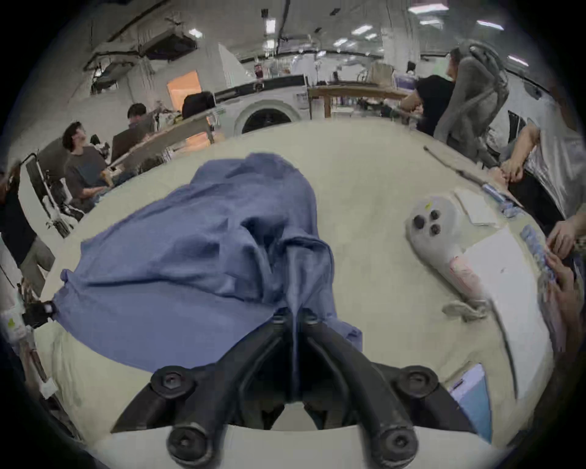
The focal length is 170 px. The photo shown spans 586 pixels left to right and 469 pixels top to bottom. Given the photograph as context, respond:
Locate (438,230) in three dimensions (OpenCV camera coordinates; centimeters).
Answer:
(14.4, -0.4, 13.2)

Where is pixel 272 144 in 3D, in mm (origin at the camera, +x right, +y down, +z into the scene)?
(-65, -279, 491)

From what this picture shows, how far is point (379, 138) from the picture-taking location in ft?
1.478

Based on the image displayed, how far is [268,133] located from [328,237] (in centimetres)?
63.1

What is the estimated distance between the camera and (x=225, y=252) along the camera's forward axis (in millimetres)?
154

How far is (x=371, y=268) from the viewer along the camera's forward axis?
156 millimetres

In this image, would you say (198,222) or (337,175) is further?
(337,175)

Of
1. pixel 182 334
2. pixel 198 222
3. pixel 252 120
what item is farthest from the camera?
pixel 252 120

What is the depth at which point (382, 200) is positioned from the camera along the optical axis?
0.739 feet

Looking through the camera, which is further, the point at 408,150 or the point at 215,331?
the point at 408,150

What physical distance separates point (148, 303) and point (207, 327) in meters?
0.092

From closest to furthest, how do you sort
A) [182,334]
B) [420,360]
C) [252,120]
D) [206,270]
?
1. [420,360]
2. [182,334]
3. [206,270]
4. [252,120]

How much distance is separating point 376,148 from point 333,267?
38.3 centimetres

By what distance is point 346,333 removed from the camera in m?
0.110

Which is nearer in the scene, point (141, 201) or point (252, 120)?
point (141, 201)

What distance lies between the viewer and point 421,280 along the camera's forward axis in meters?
0.135

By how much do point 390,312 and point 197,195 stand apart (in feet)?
1.068

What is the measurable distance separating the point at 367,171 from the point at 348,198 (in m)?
0.104

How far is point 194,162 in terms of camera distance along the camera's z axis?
21.35 inches

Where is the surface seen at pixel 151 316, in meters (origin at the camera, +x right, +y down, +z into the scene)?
(-0.149, 0.086, 0.130)

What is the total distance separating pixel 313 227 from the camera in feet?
0.598

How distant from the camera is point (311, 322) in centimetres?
8.9

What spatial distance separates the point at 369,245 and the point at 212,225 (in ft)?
0.599
